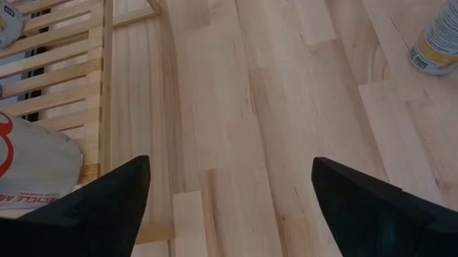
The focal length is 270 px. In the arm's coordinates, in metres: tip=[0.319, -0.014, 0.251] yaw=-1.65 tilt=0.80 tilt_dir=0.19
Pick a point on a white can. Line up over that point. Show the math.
White can: at (13, 161)
Spot straight below the gripper: (278, 220)
Error right in the picture ≈ -0.143 m
Error up in the picture ≈ 0.020 m
Picture right, in the arm's axes = (cos(yaw), sin(yaw)) = (cos(-1.65), sin(-1.65)) = (-0.079, -0.997)
Picture up, in the arm's axes = (-sin(yaw), cos(yaw)) = (0.997, -0.079)
Move = error right * picture right + error up * picture up = -0.143 * (-0.079, -0.997) + 0.020 * (0.997, -0.079) = (0.031, 0.141) m
New position = tip + move = (0.319, -0.014) + (0.031, 0.141) = (0.350, 0.127) m
Length of the move = sqrt(0.031^2 + 0.141^2) = 0.144 m
Already lined up (within 0.02 m)? 0.144 >= 0.02, so no
